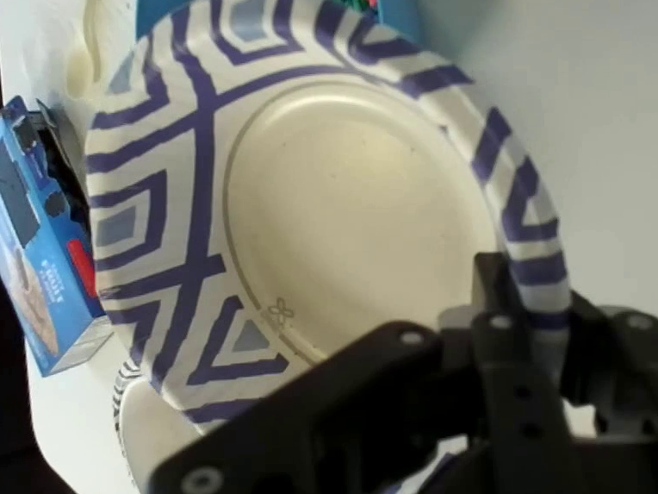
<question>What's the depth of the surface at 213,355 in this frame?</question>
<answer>0.219 m</answer>
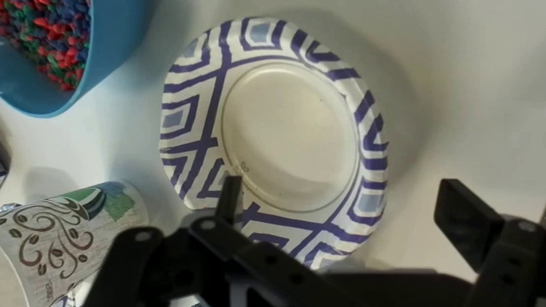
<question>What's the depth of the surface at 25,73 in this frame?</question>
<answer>0.284 m</answer>
